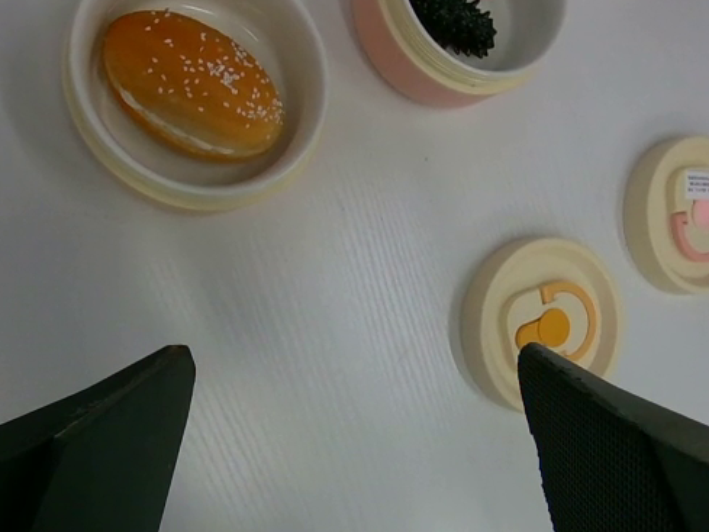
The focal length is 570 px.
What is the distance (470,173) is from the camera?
355 mm

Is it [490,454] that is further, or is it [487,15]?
[490,454]

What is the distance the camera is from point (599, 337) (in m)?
0.380

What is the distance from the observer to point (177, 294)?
286 millimetres

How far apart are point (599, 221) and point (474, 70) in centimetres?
16.3

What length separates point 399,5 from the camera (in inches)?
11.16

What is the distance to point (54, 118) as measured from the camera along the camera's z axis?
0.266 m

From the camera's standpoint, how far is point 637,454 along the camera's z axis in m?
0.085

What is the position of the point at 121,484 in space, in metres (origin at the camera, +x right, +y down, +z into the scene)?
(-0.044, 0.041, 0.105)

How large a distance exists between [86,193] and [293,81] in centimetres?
11.4

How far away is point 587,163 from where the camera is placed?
392 millimetres

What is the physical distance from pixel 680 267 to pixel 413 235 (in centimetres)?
21.3

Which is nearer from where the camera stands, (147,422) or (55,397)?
(147,422)

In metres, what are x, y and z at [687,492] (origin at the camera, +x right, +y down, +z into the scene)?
(0.043, 0.029, 0.072)

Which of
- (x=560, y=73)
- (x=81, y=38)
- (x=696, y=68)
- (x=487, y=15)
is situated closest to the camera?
(x=81, y=38)

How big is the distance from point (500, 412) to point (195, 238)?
21.8 cm

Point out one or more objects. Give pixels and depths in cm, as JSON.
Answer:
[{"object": "bowls", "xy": [299, 97], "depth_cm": 27.7}, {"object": "lids", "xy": [545, 322], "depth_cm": 35.5}]

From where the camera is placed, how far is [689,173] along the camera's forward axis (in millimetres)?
406
